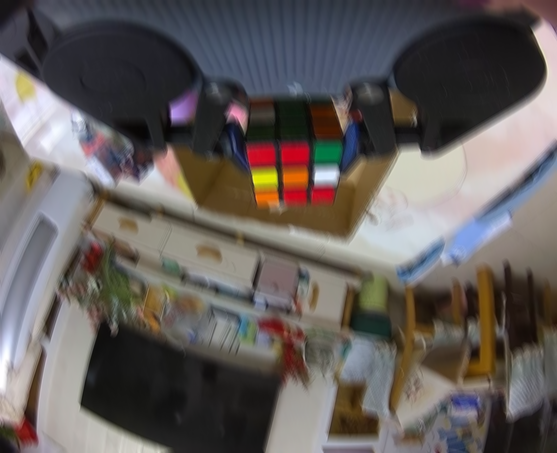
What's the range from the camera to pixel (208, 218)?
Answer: approximately 51.0 inches
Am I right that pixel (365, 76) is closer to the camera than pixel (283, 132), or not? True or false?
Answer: true
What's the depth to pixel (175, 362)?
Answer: approximately 46.1 inches
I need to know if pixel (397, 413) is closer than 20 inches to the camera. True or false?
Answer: false
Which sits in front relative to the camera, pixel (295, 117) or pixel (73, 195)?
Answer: pixel (295, 117)
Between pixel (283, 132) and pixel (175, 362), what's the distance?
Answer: approximately 56.7 inches
